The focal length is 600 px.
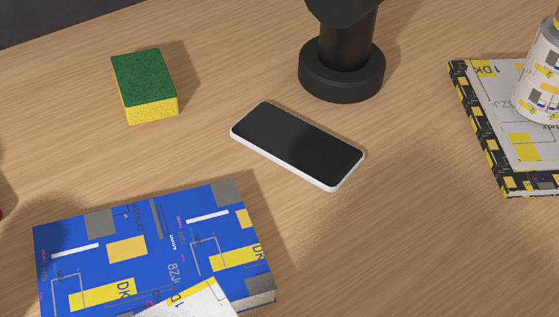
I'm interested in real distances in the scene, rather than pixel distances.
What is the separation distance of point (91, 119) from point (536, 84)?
0.52m

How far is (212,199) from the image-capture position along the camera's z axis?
2.010 ft

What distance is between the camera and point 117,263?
1.828 feet

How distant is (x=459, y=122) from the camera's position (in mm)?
741

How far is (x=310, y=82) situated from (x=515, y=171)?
0.856 feet

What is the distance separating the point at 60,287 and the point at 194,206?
0.15 m

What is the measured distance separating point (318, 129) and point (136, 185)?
0.717 ft

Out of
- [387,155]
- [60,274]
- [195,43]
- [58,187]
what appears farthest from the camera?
[195,43]

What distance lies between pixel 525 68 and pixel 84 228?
50.7cm

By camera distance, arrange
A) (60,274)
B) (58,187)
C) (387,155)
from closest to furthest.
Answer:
(60,274) < (58,187) < (387,155)

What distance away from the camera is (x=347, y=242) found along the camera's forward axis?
0.61 metres

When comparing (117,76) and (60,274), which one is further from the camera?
(117,76)

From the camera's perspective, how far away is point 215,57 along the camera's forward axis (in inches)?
31.89

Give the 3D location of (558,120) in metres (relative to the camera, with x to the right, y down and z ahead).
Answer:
(0.319, -0.043, 0.687)

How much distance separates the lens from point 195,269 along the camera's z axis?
556 millimetres

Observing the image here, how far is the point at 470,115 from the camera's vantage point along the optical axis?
2.431ft

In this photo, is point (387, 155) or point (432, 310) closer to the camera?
point (432, 310)

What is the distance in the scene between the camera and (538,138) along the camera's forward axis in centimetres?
68.3

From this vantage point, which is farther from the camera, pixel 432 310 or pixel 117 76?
pixel 117 76

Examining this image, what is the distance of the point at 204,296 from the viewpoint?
332mm

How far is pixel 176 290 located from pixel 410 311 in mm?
217

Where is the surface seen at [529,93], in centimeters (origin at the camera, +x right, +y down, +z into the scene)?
(28.3, -7.3, 68.0)

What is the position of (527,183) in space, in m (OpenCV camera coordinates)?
(0.272, 0.028, 0.658)
